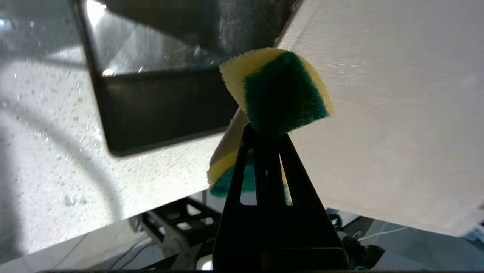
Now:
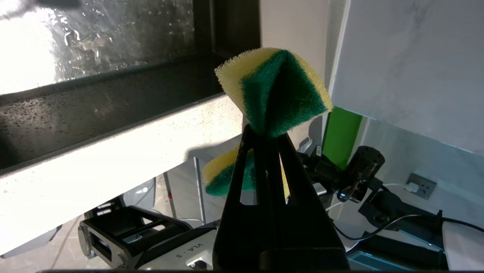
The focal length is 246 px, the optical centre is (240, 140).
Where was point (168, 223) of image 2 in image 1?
[216, 218]
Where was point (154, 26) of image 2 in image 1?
[252, 28]
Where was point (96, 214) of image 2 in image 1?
hidden
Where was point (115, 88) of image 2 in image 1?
[211, 84]
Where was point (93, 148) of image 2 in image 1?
[203, 143]
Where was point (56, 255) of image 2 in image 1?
hidden
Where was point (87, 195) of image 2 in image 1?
[184, 185]
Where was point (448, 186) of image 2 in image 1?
out of view
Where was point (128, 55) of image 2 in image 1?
[224, 53]
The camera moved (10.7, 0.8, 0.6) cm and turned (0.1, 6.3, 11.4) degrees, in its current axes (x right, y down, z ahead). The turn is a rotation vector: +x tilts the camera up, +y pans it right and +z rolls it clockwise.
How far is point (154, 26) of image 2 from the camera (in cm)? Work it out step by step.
Same point in image 1: (252, 28)
Lens distortion: small
Corrected for the turn = (252, 28) rotated by (-0.1, -6.3, -11.4) degrees = (203, 30)
Shift in x = 203 - 154 = 49 px
Pixels from centre = 203 - 240 = -37 px
Depth = (focal length * move right - pixels from centre * move ahead) / shift = (246 * 10.7 - (-37) * 0.6) / 49 = (2632.2 - (-22.2)) / 49 = 2654.4 / 49 = 54.2 cm
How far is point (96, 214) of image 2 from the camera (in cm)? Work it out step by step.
Same point in image 1: hidden, so can't triangulate
Estimated depth ~ 84.0 cm
